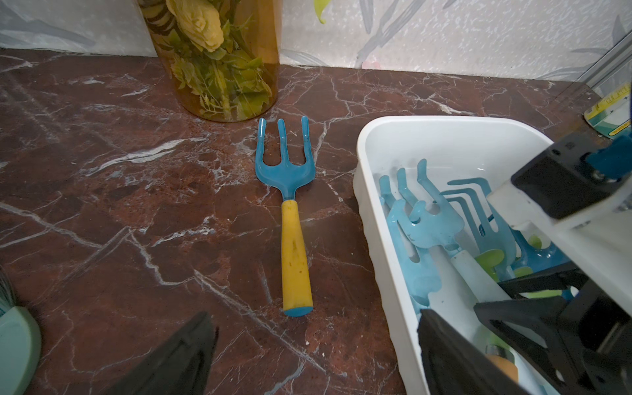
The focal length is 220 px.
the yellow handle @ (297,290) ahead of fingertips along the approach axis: 6.9 cm.
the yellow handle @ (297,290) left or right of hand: Left.
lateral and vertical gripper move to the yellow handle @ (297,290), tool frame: Left 1.5 cm, down 6.0 cm.
